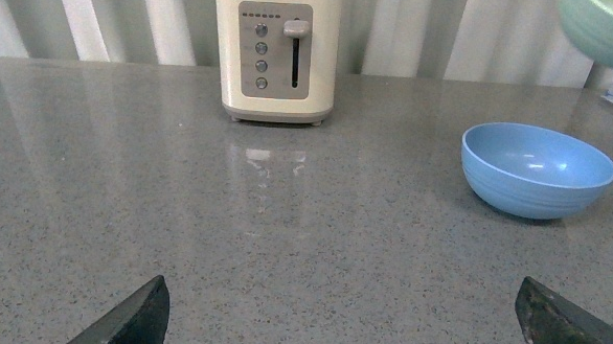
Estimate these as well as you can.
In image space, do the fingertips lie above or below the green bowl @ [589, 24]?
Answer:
The fingertips appear below the green bowl @ [589, 24] in the camera image.
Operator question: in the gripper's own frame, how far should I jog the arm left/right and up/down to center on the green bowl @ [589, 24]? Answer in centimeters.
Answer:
Shift 18.8 cm right and 3.4 cm up.
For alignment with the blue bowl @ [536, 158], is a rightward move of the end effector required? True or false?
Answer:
true
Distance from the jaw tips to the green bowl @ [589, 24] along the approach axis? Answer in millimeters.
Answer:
Estimated 226 mm.
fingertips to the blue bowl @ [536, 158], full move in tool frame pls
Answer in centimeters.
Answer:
You'd move 23.8 cm right, 10.6 cm down and 32.0 cm forward.
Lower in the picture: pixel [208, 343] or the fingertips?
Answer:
In the picture, pixel [208, 343] appears lower than the fingertips.
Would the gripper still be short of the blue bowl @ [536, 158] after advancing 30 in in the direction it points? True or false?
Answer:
false
